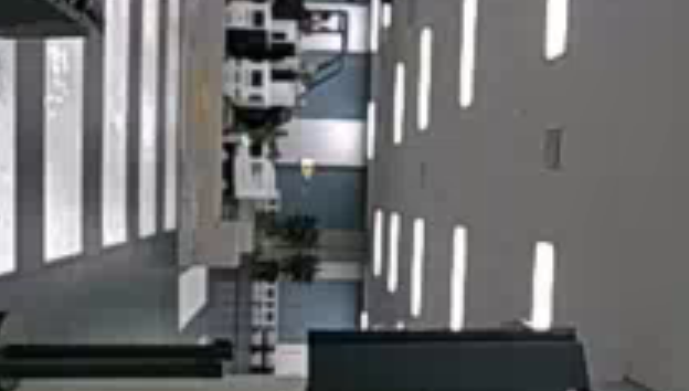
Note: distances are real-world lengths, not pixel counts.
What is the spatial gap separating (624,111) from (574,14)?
36.13 inches

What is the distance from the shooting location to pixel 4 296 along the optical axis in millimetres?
2647

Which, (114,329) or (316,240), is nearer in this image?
(114,329)

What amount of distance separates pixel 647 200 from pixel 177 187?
166.40 inches

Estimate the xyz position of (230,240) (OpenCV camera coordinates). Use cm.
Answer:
(-107.6, 43.3, 683.7)

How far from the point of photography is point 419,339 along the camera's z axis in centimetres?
175.4

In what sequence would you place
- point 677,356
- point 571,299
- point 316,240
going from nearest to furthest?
point 677,356, point 571,299, point 316,240

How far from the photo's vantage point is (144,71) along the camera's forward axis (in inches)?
193.02

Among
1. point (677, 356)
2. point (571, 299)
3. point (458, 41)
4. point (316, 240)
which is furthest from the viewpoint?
point (316, 240)

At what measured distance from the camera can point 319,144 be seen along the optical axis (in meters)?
10.89

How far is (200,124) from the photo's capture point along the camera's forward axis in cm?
674.2

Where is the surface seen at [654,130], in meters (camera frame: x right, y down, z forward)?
(1.341, -0.278, 3.080)

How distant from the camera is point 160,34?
5.47 metres

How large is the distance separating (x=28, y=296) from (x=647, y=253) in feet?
8.52

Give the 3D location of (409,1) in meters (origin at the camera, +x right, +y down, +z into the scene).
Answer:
(0.848, -2.501, 9.489)

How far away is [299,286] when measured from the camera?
1090.3 centimetres

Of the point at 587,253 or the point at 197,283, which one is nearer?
the point at 587,253

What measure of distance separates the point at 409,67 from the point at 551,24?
5.41 meters

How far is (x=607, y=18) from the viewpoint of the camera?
11.897 ft

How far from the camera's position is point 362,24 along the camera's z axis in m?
10.91

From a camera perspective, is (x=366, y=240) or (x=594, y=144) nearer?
(x=594, y=144)

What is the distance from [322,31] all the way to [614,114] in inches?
278.06

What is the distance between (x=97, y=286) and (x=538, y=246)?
103.32 inches
